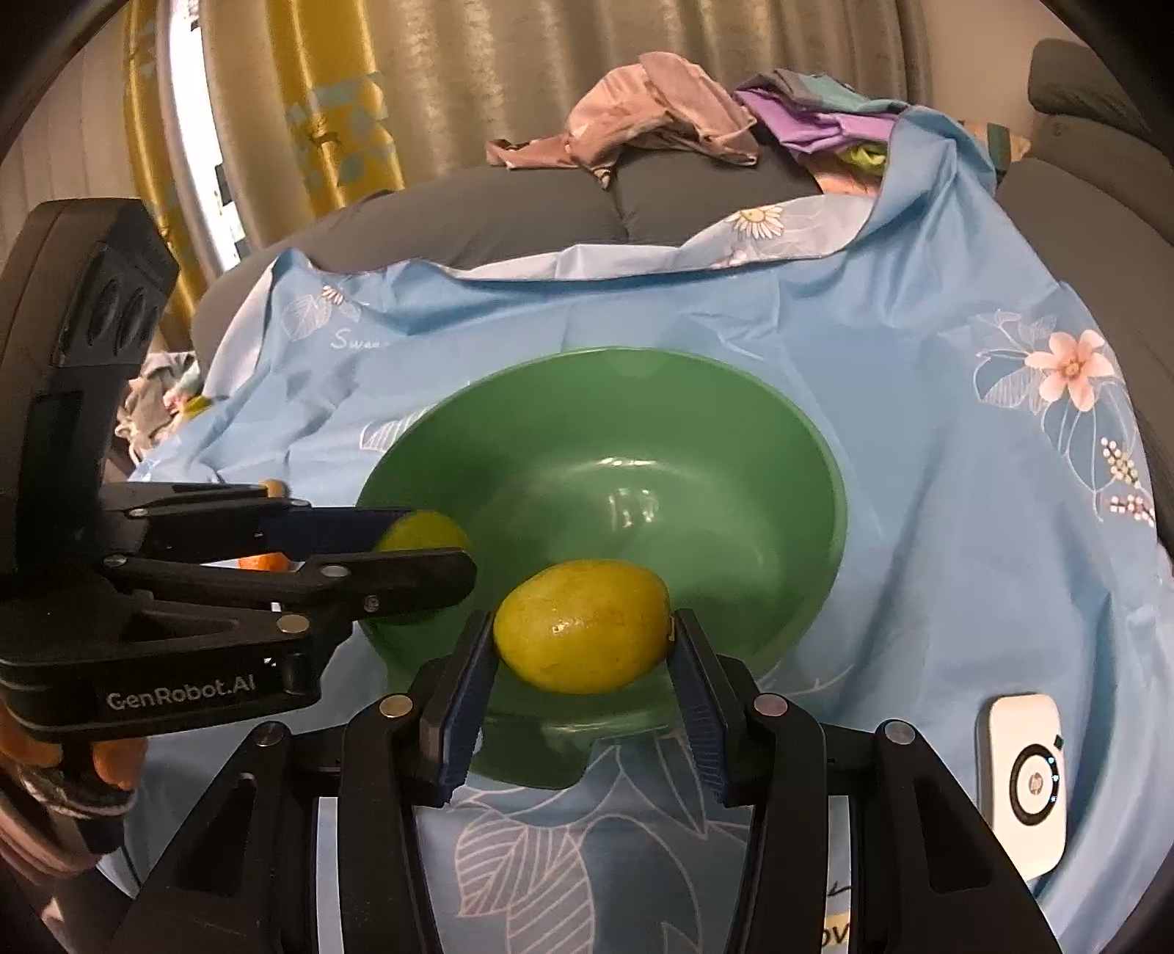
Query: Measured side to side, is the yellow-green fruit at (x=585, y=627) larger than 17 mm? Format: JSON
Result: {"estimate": true}
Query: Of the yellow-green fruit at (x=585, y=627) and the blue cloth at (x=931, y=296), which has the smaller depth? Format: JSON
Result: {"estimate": "yellow-green fruit"}
